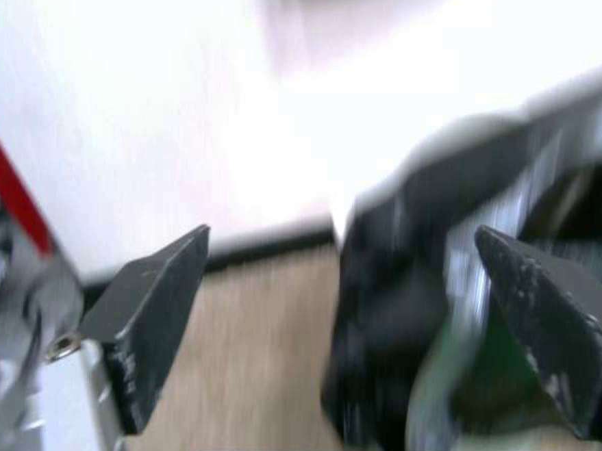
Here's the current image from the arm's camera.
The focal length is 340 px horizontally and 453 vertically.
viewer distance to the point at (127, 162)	51 centimeters
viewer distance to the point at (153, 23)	42 centimeters
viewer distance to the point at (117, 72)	45 centimeters
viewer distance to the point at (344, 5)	44 centimeters
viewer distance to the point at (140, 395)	8 centimeters
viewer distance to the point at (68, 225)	55 centimeters
